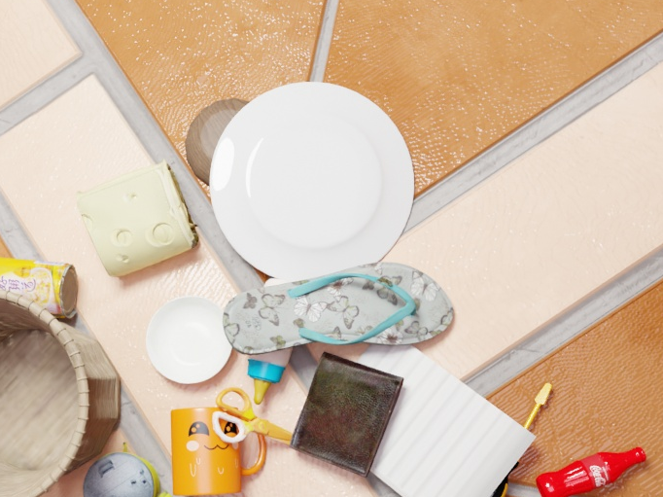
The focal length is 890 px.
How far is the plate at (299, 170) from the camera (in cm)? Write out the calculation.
Opposite edges: (208, 182), (413, 182)
Real size parallel to the image plane: about 24.1 cm
Size in pixels = 413 - 208 = 205 px
Depth = focal length * real size / size in pixels = 890 * 24.1 / 205 = 104.6 cm
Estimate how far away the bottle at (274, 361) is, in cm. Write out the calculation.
Opposite edges: (285, 281), (257, 404)
Real size parallel to the image plane: about 14.6 cm
Size in pixels = sqrt((285 - 257)^2 + (404 - 281)^2) = 126 px
Depth = focal length * real size / size in pixels = 890 * 14.6 / 126 = 103.1 cm
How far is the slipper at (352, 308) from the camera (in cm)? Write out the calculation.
Opposite edges: (222, 315), (449, 299)
Real size parallel to the image plane: about 25.4 cm
Size in pixels = sqrt((449 - 222)^2 + (315 - 299)^2) = 228 px
Depth = focal length * real size / size in pixels = 890 * 25.4 / 228 = 99.1 cm
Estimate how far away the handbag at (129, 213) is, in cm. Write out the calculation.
Opposite edges: (90, 240), (184, 202)
Real size parallel to the image plane: about 11.9 cm
Size in pixels = sqrt((184 - 90)^2 + (240 - 202)^2) = 101 px
Depth = focal length * real size / size in pixels = 890 * 11.9 / 101 = 104.9 cm
